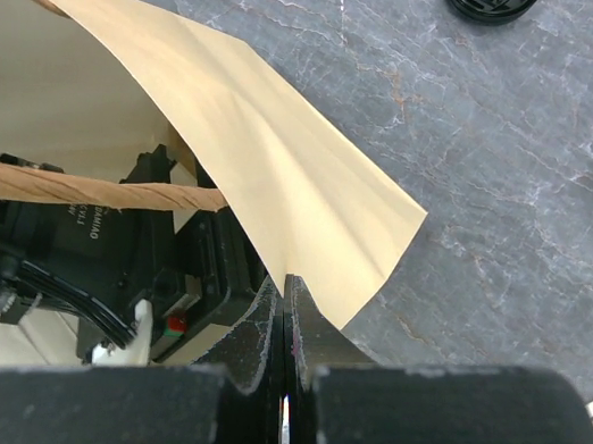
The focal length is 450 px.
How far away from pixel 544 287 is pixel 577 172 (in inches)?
4.38

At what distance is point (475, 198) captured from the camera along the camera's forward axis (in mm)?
409

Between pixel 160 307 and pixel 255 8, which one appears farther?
pixel 255 8

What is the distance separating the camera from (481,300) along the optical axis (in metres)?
0.398

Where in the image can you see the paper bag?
[270,152]

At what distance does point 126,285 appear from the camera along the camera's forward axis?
17.8 cm

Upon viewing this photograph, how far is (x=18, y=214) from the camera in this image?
0.509ft

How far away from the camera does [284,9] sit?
0.443 metres

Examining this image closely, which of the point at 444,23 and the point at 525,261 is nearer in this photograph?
the point at 525,261

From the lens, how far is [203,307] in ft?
0.554

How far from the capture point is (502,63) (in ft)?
1.389

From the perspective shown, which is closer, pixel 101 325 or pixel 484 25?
pixel 101 325

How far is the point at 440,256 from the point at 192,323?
0.289 metres

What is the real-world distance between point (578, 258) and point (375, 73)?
252 millimetres

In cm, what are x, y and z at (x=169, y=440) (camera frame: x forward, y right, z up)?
(3.1, -0.9, -1.5)

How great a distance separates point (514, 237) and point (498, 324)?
0.079 m

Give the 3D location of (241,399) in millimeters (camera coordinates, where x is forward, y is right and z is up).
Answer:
(43, -5, -17)

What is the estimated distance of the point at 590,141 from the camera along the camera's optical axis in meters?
0.410
